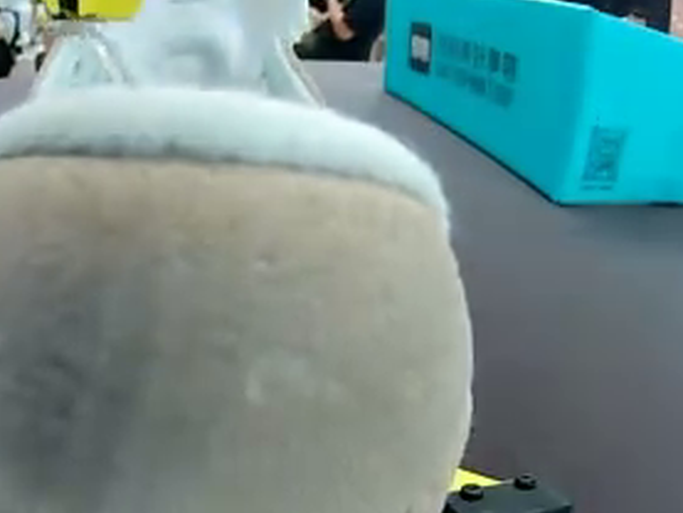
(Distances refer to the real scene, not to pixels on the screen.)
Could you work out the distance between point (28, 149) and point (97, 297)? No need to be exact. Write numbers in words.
Two centimetres.
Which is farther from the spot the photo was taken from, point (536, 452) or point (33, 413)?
Point (536, 452).
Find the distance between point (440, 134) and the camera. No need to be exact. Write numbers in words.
Forty-nine centimetres.
